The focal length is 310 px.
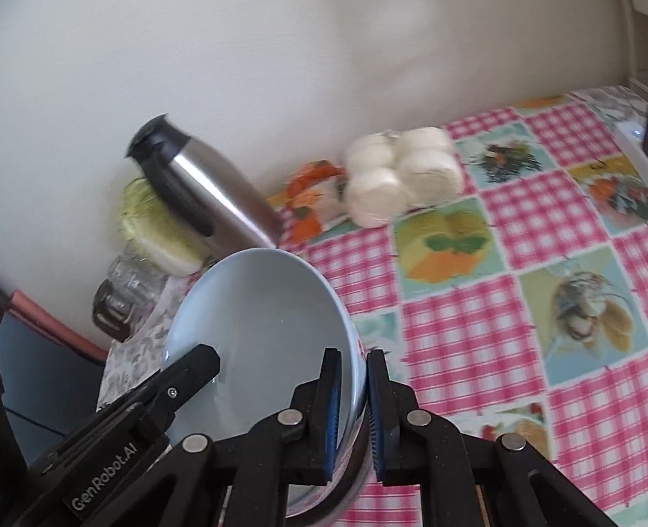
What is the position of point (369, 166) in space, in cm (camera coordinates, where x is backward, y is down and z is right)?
(-36.4, -12.0, 5.5)

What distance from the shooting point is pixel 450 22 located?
340 mm

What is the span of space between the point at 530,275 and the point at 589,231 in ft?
0.295

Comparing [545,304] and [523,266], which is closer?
[545,304]

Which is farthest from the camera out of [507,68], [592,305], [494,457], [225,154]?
[225,154]

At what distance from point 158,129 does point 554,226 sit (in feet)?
1.615

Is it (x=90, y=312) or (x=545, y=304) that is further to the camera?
(x=90, y=312)

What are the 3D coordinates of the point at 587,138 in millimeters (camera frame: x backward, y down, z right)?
(-288, -184, 364)

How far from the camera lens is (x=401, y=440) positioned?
2.78 inches

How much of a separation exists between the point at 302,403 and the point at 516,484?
65 millimetres

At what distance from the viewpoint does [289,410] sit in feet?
0.263

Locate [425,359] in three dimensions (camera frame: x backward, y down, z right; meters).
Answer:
(-0.269, 0.090, 0.095)

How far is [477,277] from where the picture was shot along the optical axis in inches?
11.24

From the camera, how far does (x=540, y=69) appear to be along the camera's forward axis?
1.185 ft

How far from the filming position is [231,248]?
0.465m

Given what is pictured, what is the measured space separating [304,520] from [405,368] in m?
0.168

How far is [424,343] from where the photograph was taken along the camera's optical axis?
0.915 ft

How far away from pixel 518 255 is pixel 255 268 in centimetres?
26.2

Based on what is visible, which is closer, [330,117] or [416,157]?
[416,157]

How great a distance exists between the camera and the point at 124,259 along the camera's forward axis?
68.9 cm

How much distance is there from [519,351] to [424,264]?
0.463ft

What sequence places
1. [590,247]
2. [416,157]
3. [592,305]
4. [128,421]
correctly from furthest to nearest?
[416,157]
[590,247]
[592,305]
[128,421]

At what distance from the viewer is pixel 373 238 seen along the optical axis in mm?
385
